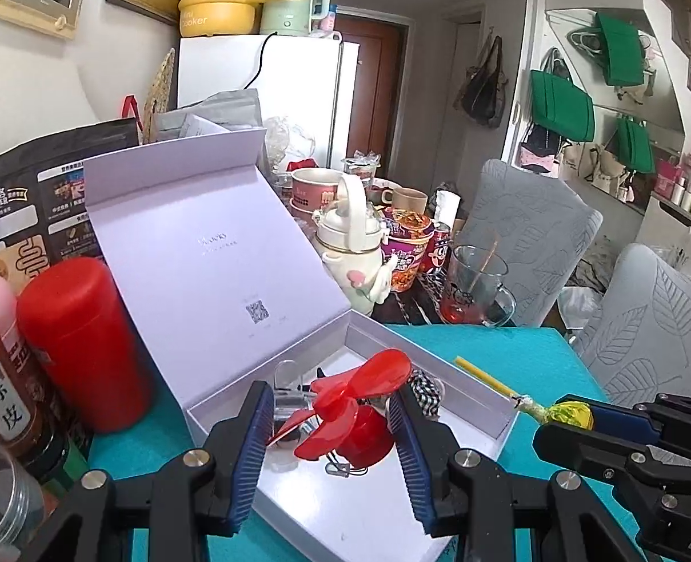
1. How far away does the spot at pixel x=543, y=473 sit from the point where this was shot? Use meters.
0.287 m
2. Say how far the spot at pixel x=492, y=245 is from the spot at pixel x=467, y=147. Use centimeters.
170.5 cm
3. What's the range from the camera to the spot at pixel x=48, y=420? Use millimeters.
189 mm
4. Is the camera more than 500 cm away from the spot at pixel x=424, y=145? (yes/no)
No
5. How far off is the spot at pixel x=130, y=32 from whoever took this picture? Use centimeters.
54.9 cm
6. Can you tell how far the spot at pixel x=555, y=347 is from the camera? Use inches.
17.6 in
